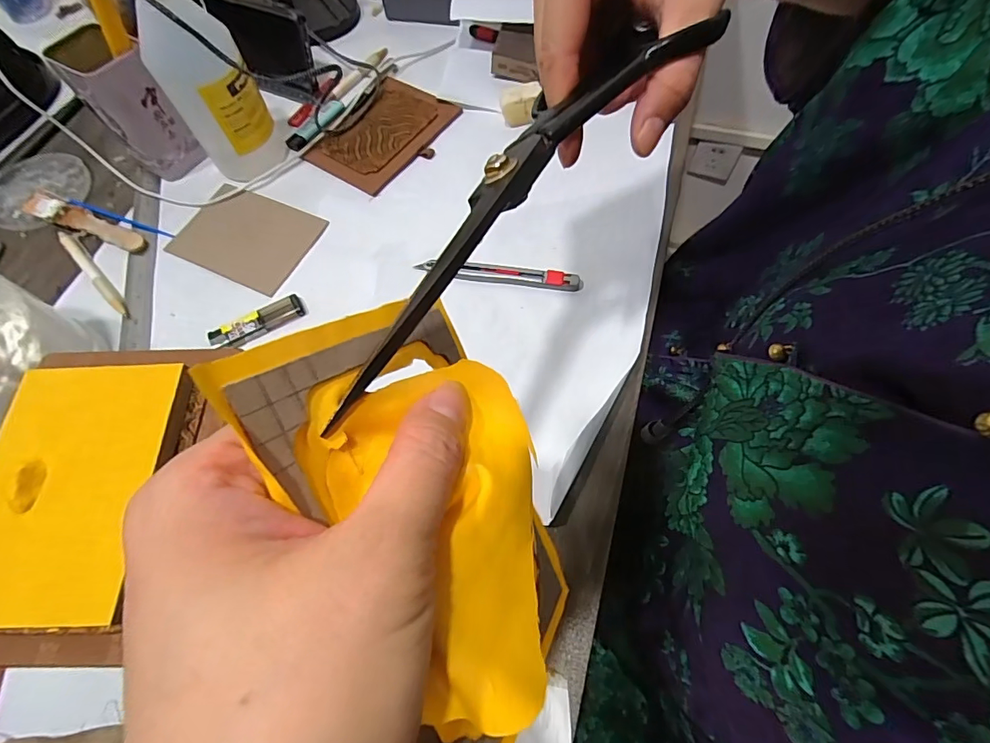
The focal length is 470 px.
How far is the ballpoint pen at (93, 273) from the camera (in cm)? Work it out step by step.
Edges: (61, 229), (127, 317)
Real size across the line of sight: about 10.6 cm
Size in pixels = sqrt((127 - 61)^2 + (317 - 229)^2) = 110 px
Depth = focal length * real size / size in pixels = 470 * 10.6 / 110 = 45.3 cm
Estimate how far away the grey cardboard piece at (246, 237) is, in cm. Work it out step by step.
Edges: (165, 248), (328, 224)
Real size across the line of sight: about 16.2 cm
Size in pixels = sqrt((328 - 165)^2 + (248 - 224)^2) = 165 px
Depth = focal length * real size / size in pixels = 470 * 16.2 / 165 = 46.1 cm
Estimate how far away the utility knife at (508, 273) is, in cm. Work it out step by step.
Edges: (415, 265), (583, 284)
Real size across the line of sight: about 15.3 cm
Size in pixels = sqrt((583 - 415)^2 + (284 - 265)^2) = 169 px
Depth = focal length * real size / size in pixels = 470 * 15.3 / 169 = 42.6 cm
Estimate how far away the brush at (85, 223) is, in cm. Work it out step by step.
Edges: (28, 199), (145, 249)
Real size across the line of sight: about 12.7 cm
Size in pixels = sqrt((145 - 28)^2 + (249 - 199)^2) = 127 px
Depth = focal length * real size / size in pixels = 470 * 12.7 / 127 = 47.0 cm
